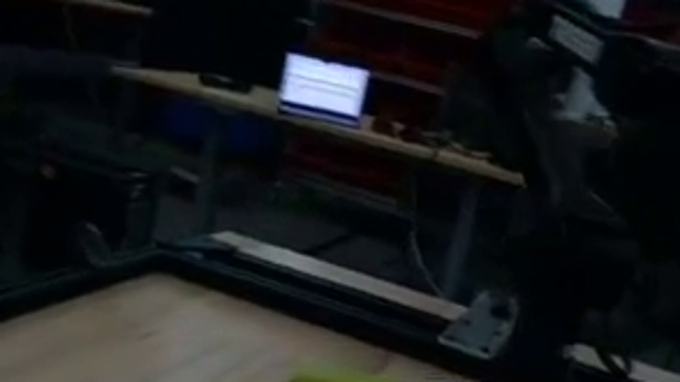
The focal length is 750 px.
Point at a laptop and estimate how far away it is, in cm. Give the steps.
Position in the image: (324, 89)
Edge pixels: (283, 82), (363, 98)
Span in the image = √((363 − 283)² + (98 − 82)²) = 82 px
Actual span ≈ 31.3 cm
Distance = focal length × actual span / span in the image = 750 × 31.3 / 82 = 286.3 cm
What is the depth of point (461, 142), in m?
2.899
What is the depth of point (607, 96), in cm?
54.5
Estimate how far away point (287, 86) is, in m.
2.880
